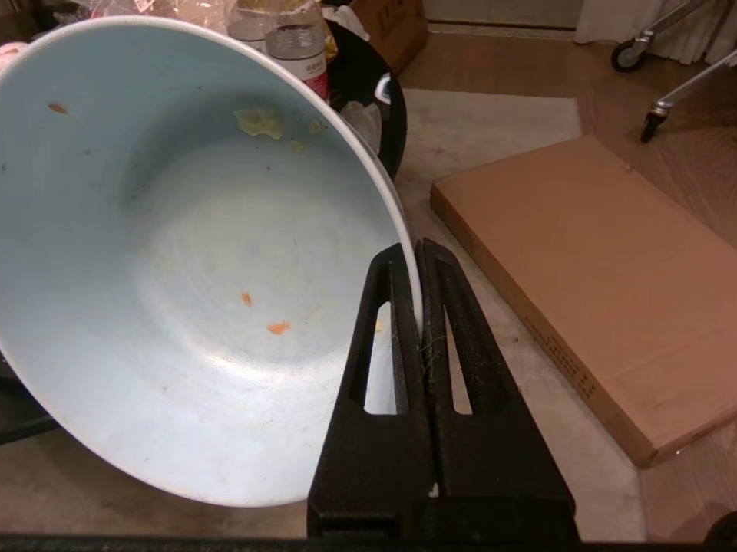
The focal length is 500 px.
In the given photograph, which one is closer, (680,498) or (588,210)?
(680,498)

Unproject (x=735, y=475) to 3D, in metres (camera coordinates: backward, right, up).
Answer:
(-0.770, 0.580, -0.316)

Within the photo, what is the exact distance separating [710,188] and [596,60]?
0.676 meters

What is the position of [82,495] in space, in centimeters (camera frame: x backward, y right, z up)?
(-78.2, -45.5, -35.0)

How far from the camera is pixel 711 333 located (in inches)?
33.18

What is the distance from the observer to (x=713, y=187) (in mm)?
1250

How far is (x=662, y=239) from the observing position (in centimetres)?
99.0

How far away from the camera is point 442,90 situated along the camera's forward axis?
1.589 metres

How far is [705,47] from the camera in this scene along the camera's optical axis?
5.327 feet

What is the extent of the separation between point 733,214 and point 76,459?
1.492 m

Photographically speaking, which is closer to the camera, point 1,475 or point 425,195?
point 1,475

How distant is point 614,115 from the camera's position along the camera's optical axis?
57.70 inches

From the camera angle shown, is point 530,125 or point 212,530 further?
point 530,125

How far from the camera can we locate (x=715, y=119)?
4.723ft

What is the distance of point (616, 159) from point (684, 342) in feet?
1.719

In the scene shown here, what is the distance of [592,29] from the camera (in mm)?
1700

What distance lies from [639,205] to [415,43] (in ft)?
3.154

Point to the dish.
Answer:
(171, 254)
